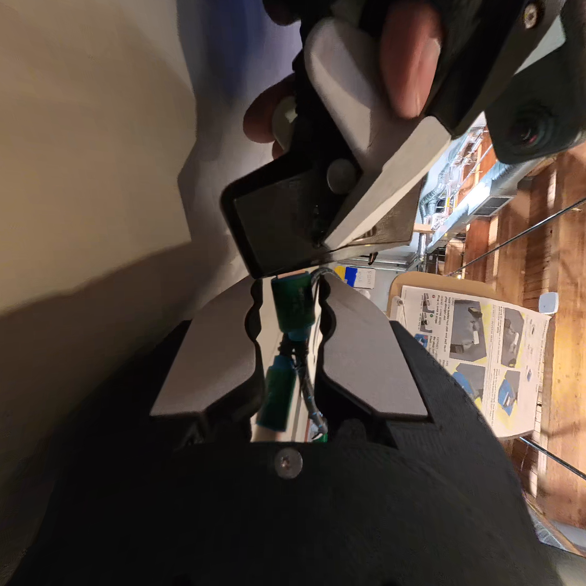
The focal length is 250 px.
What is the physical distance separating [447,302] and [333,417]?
1.787ft

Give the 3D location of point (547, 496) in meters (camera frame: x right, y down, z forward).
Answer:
(2.607, 2.082, 2.520)

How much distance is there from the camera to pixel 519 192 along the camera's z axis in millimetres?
4071

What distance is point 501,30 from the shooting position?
0.075 meters

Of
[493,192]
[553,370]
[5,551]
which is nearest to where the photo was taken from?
[5,551]

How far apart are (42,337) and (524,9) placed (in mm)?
161

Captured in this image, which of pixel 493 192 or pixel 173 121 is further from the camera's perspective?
pixel 493 192

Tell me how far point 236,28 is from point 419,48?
0.098 metres

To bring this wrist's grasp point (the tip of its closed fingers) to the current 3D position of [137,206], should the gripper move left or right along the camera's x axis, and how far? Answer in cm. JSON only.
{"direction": "left", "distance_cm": 5.1}

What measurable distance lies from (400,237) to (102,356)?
134mm

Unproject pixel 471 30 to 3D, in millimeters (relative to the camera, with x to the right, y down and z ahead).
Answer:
(56, -82, 77)

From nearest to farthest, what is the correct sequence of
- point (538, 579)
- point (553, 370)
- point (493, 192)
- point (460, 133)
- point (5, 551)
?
1. point (538, 579)
2. point (5, 551)
3. point (460, 133)
4. point (553, 370)
5. point (493, 192)

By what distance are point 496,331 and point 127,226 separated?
66.2 centimetres

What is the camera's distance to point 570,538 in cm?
239.0

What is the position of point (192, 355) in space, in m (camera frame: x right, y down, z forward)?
(-0.032, 0.020, 0.079)

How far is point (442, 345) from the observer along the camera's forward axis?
20.08 inches

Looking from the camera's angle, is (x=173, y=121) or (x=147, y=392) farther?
(x=173, y=121)

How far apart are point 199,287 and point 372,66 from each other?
10.9 cm

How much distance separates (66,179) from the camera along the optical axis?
0.062 m

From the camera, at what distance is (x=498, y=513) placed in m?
0.046

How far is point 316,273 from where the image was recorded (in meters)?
0.131

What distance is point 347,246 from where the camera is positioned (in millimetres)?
114

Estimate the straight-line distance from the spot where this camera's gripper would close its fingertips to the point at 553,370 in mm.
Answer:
3870

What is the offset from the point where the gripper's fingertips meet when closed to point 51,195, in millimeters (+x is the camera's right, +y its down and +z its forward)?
(-57, -15, -85)

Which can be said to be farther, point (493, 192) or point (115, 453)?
point (493, 192)

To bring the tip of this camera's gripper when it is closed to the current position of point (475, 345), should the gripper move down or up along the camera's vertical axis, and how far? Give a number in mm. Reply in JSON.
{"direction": "down", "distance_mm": 117}

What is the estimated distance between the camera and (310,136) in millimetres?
95
